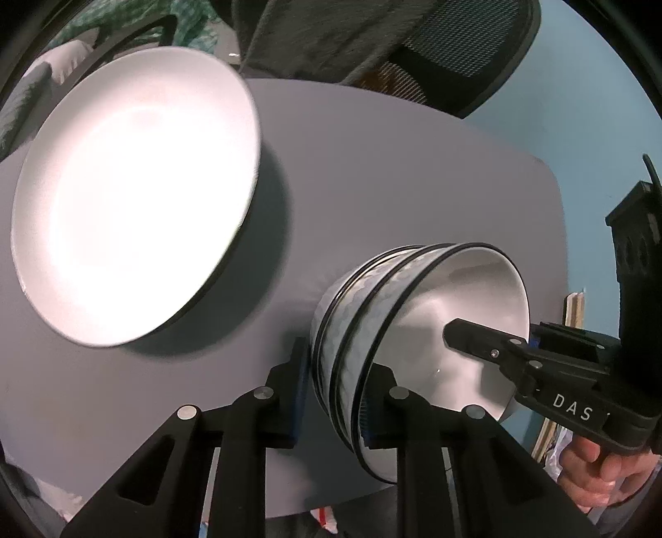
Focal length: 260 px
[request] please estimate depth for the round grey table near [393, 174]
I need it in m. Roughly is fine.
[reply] 0.19 metres
